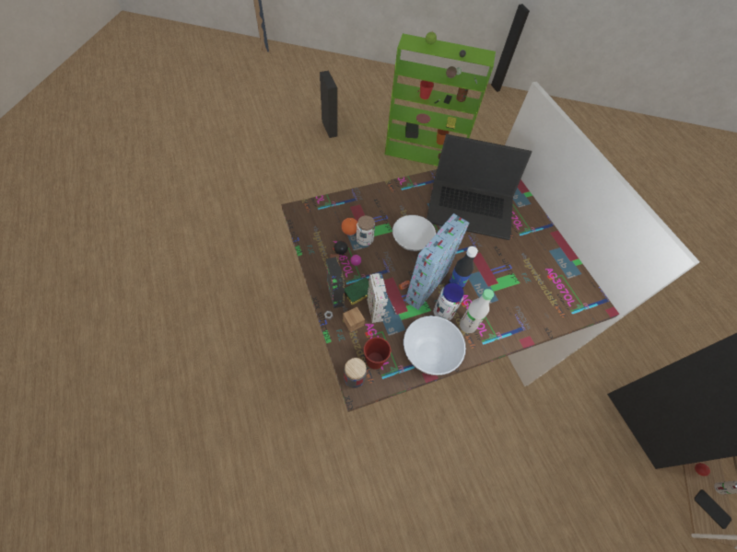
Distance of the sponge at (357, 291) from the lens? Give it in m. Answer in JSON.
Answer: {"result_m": 1.43}
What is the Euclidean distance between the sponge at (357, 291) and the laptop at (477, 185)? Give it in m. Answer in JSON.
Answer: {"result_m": 0.72}
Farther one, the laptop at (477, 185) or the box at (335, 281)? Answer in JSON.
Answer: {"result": "laptop"}
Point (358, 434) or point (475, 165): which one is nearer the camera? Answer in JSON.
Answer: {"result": "point (475, 165)"}
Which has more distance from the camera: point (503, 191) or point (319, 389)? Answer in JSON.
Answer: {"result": "point (319, 389)"}
